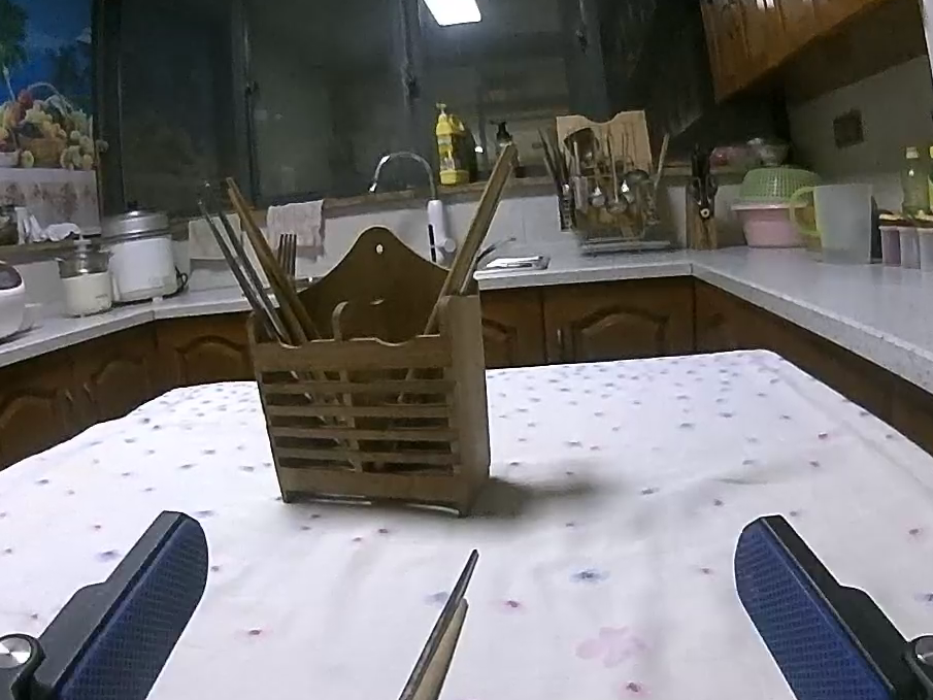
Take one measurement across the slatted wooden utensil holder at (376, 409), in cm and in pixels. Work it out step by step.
Physical size ≈ 18.7 cm
Opposite edges: (361, 235), (376, 500)
Size in the image = sqrt((376 - 361)^2 + (500 - 235)^2) = 265 px
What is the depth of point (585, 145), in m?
1.73
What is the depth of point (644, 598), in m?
0.27
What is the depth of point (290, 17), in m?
2.16
